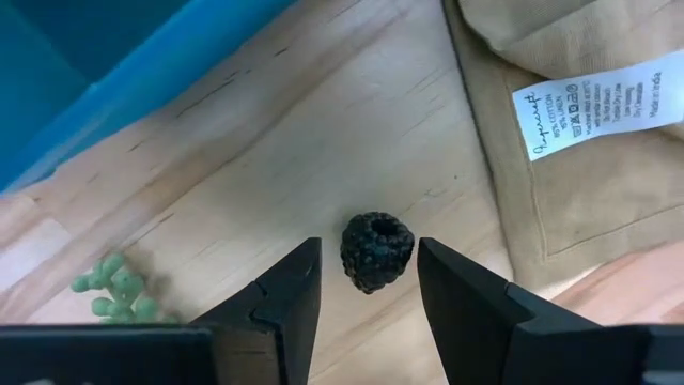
The surface at (155,275) appears at a camera distance of 12 cm.
When the surface at (31,87) and the surface at (218,75) are compared by camera distance, the farther is the surface at (218,75).
Looking through the camera, the surface at (168,342) is about 3 cm away.
The straight-line distance between the surface at (51,191) and the surface at (218,75) is 6 cm.
The picture puts the surface at (151,166) at a depth of 11 cm.
The surface at (219,150) is at a depth of 11 cm.
